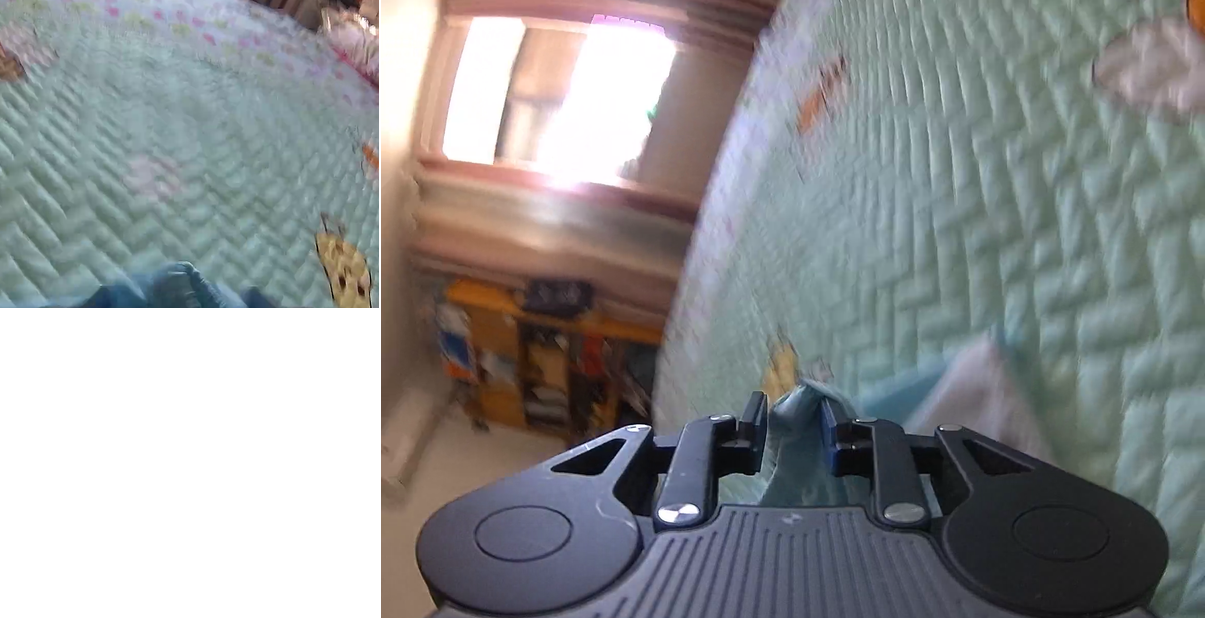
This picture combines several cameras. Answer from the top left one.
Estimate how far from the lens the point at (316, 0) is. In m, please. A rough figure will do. about 1.75 m
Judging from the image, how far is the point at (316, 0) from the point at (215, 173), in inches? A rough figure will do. about 74 in
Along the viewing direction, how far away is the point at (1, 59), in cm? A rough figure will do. about 30 cm
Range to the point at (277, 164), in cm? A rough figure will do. about 35 cm
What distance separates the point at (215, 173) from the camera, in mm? about 291 mm
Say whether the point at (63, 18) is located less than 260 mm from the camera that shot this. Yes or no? no
